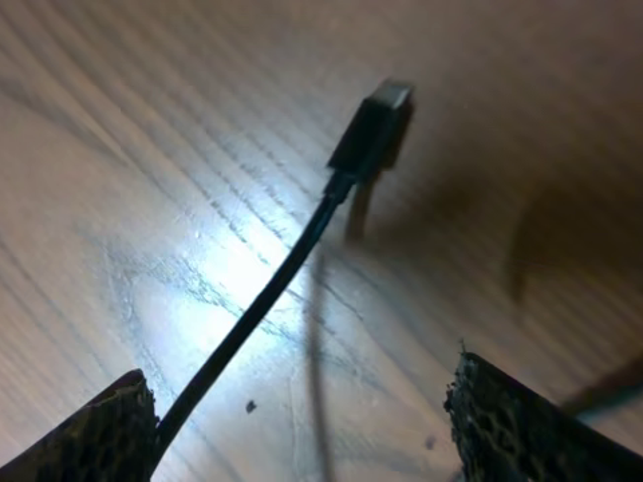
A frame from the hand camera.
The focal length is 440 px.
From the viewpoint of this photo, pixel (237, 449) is 16cm away.
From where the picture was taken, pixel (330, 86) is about 13cm away.
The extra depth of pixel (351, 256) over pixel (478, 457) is 5cm.
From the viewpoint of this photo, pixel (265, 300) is 14cm away.
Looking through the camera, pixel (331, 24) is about 12cm away.
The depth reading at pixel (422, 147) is 12cm.
